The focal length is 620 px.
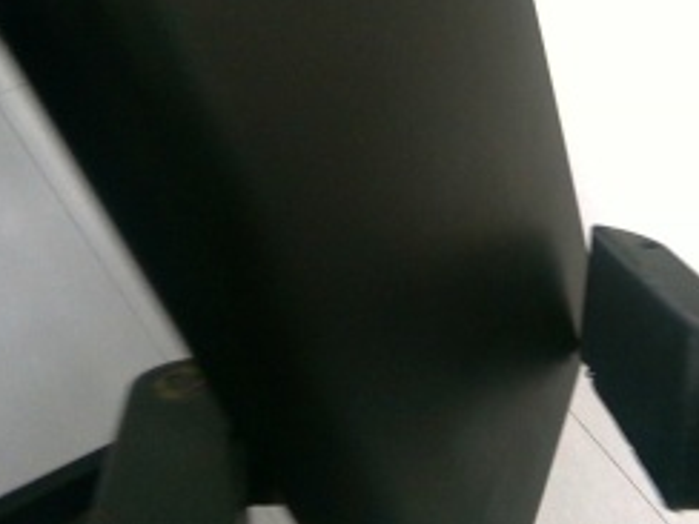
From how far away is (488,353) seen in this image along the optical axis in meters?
0.080

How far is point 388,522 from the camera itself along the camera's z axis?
0.064 m

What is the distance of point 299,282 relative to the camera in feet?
0.174

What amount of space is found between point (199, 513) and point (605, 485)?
16.8cm

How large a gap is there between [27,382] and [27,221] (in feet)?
0.172

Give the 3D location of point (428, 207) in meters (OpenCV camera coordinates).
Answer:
(0.009, -0.006, 0.069)

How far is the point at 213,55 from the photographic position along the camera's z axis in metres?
0.046

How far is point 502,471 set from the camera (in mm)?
84

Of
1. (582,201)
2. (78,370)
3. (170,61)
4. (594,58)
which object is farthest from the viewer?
(594,58)

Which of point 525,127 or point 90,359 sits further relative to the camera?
point 90,359

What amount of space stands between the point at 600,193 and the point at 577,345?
149 millimetres

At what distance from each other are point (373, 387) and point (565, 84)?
242 mm

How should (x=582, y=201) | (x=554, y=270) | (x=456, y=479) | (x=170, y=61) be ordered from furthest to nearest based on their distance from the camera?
(x=582, y=201)
(x=554, y=270)
(x=456, y=479)
(x=170, y=61)

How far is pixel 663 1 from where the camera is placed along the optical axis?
30.3 cm

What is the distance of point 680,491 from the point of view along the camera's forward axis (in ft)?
0.247

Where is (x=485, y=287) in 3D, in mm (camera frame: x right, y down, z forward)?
(18, 3, 79)

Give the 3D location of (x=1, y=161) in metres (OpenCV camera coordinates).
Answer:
(-0.114, -0.033, 0.214)

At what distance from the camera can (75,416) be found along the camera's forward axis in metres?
0.181

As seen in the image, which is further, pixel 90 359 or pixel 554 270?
pixel 90 359

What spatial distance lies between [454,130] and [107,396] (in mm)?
147

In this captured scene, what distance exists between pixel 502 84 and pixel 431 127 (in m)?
0.022

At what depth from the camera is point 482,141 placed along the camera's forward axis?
79mm

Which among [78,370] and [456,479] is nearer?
[456,479]
